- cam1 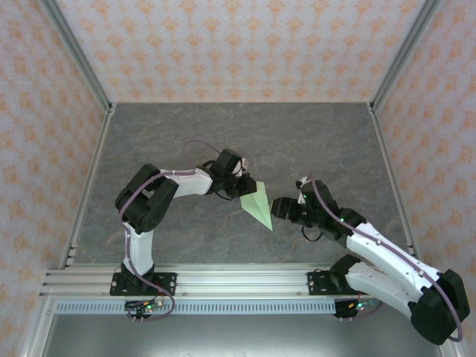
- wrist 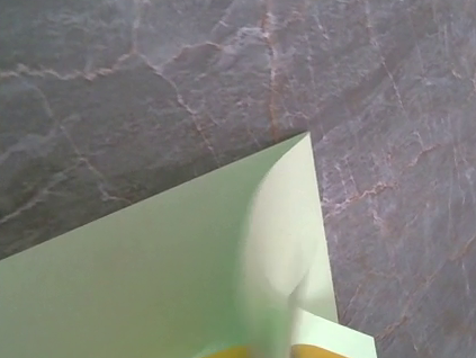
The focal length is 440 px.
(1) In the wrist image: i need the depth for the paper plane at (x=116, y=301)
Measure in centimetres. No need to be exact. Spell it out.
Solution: Nine centimetres.
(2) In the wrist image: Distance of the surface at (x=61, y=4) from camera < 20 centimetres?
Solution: Yes.
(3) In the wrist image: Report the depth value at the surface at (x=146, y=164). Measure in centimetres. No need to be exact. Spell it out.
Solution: Nine centimetres.
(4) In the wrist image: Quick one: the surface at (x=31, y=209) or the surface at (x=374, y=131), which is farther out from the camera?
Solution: The surface at (x=374, y=131).
